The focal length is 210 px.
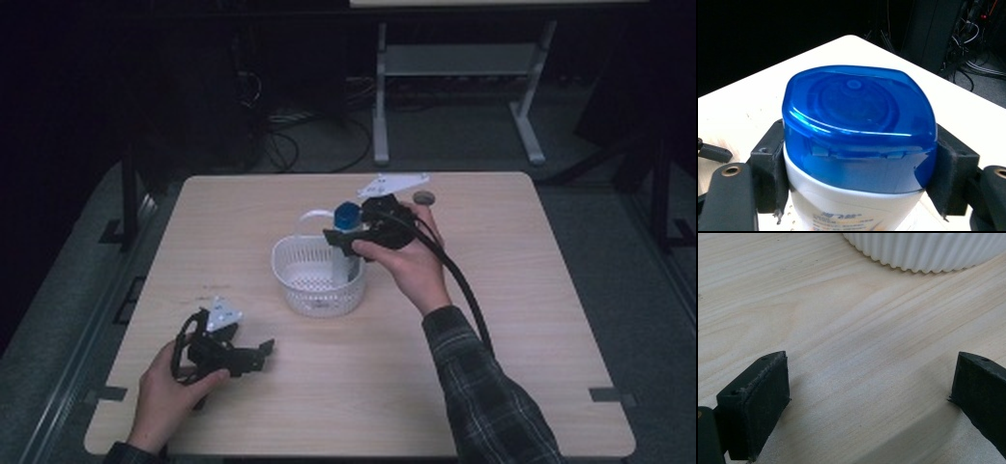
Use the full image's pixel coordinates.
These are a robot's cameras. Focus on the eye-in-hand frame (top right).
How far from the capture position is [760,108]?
0.365 metres

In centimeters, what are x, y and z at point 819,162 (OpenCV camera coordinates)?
(-1.0, 1.5, 6.5)

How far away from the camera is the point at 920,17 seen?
1225 mm

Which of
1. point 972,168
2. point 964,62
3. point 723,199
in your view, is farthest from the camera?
point 964,62

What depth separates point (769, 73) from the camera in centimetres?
43.7

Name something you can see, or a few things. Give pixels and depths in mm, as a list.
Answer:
- blue cap [860,126]: 63 mm

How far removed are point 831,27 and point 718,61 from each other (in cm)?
58.4

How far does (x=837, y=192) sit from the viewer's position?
0.069 metres

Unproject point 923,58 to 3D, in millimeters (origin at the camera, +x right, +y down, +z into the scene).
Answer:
(441, -356, 1339)

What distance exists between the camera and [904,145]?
6.4 cm

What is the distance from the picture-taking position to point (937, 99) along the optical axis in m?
0.382

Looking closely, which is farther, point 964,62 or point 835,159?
point 964,62

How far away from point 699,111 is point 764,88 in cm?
12.3

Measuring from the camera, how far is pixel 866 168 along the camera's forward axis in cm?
6.6

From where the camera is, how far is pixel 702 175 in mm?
276

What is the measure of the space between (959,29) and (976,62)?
374 millimetres

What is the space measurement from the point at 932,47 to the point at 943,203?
134.1cm

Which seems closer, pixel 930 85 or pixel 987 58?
pixel 930 85
